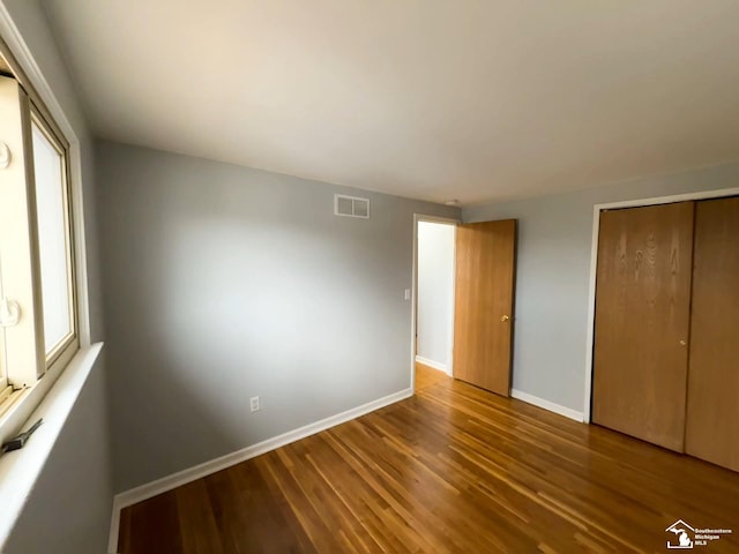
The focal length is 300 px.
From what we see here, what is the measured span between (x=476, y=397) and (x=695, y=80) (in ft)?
10.1

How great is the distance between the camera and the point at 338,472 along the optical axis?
2207mm

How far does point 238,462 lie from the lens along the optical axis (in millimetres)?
2301

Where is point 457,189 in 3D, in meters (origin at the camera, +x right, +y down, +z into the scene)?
(0.85, -0.84, 2.95)

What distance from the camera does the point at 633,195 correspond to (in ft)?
8.55

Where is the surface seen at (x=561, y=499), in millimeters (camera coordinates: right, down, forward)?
(1237, 1431, 1960)

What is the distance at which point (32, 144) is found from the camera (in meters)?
0.90

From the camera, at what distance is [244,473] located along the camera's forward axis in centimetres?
219

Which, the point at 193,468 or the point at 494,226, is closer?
the point at 193,468

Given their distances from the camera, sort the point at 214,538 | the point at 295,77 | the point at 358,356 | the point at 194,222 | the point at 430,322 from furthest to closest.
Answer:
the point at 430,322
the point at 358,356
the point at 194,222
the point at 214,538
the point at 295,77

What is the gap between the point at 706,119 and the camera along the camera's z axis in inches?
59.9

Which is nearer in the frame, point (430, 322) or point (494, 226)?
point (494, 226)

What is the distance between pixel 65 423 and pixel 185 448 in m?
1.57

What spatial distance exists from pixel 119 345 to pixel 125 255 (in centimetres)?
55

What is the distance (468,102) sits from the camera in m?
1.36

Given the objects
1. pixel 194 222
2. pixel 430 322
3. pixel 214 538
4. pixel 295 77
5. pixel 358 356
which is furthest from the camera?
pixel 430 322

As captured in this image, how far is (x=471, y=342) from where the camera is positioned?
3746 millimetres

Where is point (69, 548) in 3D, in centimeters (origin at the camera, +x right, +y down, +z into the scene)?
(-82, 75, 83)

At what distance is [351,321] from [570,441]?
7.09 feet

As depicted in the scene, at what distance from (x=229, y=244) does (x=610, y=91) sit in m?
2.28

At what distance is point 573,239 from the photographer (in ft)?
9.67

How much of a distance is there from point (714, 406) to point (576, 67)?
278cm

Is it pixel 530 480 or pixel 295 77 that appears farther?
pixel 530 480
